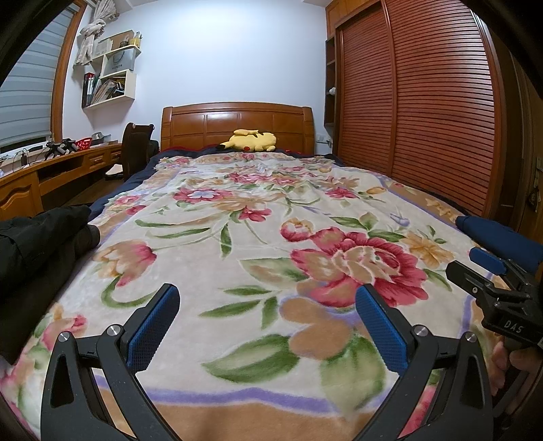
### How far does the point at (x=171, y=273) lie from the point of view of this shot (cm)?
30.9cm.

### Please tell me the depth of the point at (x=305, y=252) as seen from the camera. In cm, please.
39.8cm.

### Between the point at (x=126, y=158) and the point at (x=171, y=273), what's the distance (cm)?
108.5cm.

### What is the distance between the camera and the point at (x=126, y=158) (cm)?
100.2cm.

### Give an estimate of the distance between the point at (x=260, y=298) and the point at (x=135, y=82). In cm, please.
222.9cm.

